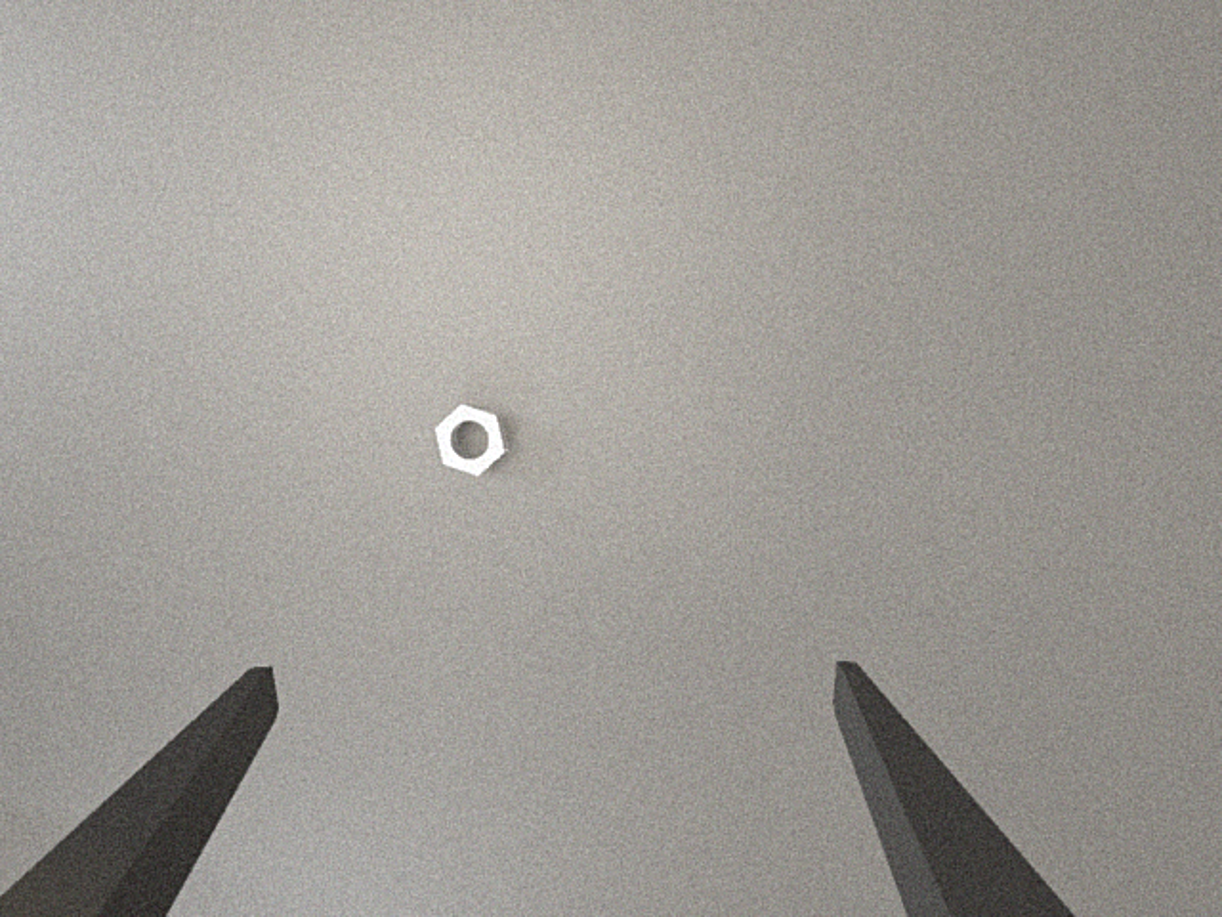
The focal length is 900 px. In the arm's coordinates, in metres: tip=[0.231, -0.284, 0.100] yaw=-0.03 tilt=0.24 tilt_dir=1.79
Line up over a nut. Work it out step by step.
Nut: at (453, 447)
Going straight down, the gripper lands at: (609, 529)
Offset right in the picture ≈ -0.041 m
Offset up in the picture ≈ 0.023 m
Picture right, in the arm's axes = (cos(yaw), sin(yaw)) = (cos(-0.03), sin(-0.03)) = (1.000, -0.030)
Picture up, in the arm's axes = (-sin(yaw), cos(yaw)) = (0.030, 1.000)
Move = offset right × picture right + offset up × picture up = -0.041 × (1.000, -0.030) + 0.023 × (0.030, 1.000) = (-0.040, 0.024) m
Goal = tip + move = (0.231, -0.284) + (-0.040, 0.024) = (0.191, -0.260) m
Length of the move = √((-0.040)² + 0.024²) = 0.047 m
Lined up before the move (within 0.02 m)? 0.047 ≥ 0.02, so no
